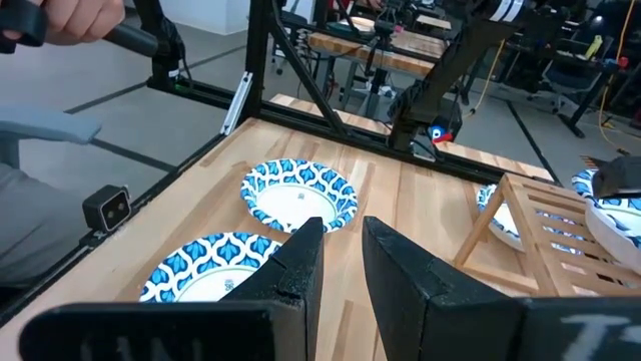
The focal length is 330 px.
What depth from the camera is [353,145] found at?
0.767 meters

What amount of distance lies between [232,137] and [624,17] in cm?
490.8

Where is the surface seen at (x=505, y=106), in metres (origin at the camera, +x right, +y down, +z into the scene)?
(2.595, -1.020, 4.518)

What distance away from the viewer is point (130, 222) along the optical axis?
45.1 cm

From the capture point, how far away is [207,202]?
1.699ft

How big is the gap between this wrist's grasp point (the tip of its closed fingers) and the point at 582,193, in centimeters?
32.3

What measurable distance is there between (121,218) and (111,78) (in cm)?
304.5

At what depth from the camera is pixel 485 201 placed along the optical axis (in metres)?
0.626

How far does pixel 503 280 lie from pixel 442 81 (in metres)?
0.350

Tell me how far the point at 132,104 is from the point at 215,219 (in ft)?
8.320

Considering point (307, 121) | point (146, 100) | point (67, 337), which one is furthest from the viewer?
point (146, 100)

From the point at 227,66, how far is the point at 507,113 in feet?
11.753

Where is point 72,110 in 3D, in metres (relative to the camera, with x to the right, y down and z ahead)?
(-1.769, -0.496, 2.315)

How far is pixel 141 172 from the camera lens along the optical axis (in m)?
1.888

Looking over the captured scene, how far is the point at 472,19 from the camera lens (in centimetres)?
46.2

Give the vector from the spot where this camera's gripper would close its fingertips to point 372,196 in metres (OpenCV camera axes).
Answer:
(0.089, 0.012, 0.509)

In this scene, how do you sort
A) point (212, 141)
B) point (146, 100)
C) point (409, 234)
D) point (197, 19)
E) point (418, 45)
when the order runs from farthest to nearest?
1. point (197, 19)
2. point (146, 100)
3. point (418, 45)
4. point (212, 141)
5. point (409, 234)

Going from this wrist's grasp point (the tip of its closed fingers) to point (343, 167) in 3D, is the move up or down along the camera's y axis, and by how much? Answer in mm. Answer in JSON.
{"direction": "up", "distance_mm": 44}

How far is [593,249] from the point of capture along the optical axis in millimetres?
314

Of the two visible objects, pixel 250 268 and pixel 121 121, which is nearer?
pixel 250 268

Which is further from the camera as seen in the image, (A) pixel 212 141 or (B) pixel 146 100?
(B) pixel 146 100

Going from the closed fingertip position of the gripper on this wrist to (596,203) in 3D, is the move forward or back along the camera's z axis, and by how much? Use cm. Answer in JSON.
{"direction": "forward", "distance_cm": 19.1}

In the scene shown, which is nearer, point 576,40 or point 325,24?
point 325,24

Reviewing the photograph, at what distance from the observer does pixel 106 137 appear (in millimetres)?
2113

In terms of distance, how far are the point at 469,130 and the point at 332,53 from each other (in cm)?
229.4

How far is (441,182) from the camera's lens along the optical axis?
0.710 metres

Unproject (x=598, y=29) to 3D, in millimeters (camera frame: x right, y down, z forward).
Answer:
(3199, -1721, 3703)
